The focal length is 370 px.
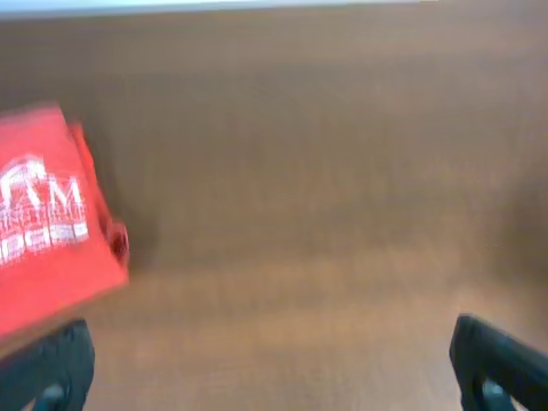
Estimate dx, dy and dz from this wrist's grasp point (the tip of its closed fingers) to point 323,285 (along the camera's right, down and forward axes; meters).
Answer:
(0.046, 0.039, 0.242)

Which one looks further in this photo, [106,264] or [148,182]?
[148,182]

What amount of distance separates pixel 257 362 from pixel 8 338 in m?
0.21

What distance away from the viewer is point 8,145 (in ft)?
1.12

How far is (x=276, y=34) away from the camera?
52.2cm

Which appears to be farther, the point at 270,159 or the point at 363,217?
the point at 270,159

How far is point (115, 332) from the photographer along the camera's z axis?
0.31m

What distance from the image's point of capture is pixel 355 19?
548 mm

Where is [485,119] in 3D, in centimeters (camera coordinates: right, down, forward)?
(26.2, -10.7, 45.5)

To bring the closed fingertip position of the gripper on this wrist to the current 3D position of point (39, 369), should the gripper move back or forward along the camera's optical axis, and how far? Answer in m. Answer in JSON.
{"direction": "back", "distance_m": 0.021}

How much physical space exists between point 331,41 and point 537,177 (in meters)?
0.31

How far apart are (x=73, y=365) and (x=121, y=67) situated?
1.530 ft

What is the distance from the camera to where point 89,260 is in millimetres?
293

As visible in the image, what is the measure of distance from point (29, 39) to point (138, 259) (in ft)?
1.22

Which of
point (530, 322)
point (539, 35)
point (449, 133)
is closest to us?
point (530, 322)

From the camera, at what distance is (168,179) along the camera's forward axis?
1.274 ft

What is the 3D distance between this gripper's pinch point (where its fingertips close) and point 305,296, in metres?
0.24

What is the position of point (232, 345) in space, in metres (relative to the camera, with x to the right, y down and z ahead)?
(-0.035, 0.116, 0.307)

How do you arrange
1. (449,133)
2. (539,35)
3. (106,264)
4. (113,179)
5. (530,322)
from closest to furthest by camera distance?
(106,264) → (530,322) → (113,179) → (449,133) → (539,35)

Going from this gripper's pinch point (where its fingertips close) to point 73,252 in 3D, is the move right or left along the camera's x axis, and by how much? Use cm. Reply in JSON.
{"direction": "left", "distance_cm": 15.8}

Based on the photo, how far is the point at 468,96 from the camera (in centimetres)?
47.4

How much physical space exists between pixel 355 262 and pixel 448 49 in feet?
1.20

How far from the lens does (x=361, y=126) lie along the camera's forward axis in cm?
44.0

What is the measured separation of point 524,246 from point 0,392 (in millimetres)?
425

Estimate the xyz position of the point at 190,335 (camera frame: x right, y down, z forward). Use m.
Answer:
(-0.070, 0.109, 0.310)

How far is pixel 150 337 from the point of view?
0.31 metres

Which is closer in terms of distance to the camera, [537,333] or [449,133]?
[537,333]
